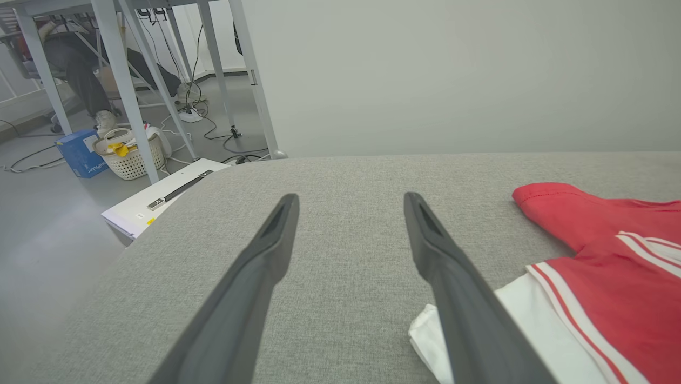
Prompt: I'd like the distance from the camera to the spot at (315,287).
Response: 8.4 inches

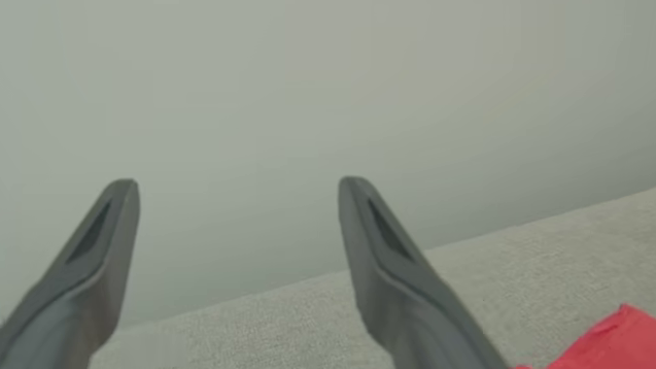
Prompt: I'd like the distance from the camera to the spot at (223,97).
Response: 20.4 inches

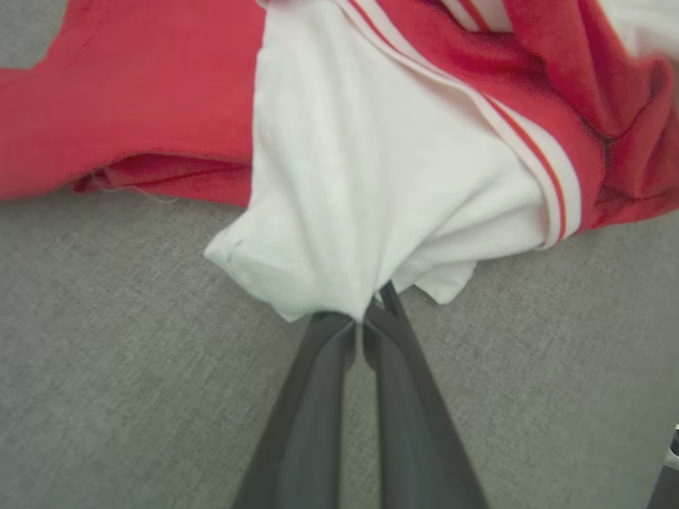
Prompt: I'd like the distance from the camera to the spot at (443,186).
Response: 4.1 inches

